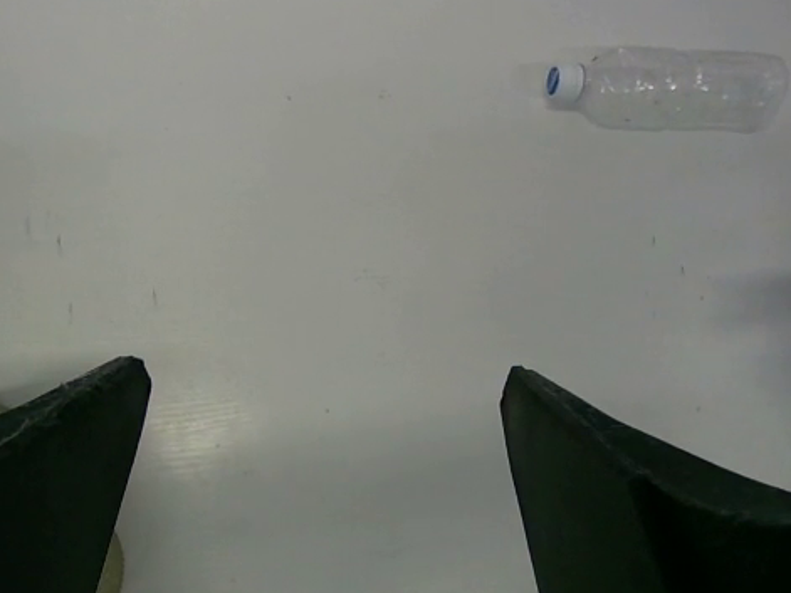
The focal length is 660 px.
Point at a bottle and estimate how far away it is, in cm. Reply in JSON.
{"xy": [630, 88], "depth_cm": 58.3}
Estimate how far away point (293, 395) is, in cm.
51.2
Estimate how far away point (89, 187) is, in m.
0.525
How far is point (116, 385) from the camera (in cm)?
13.3
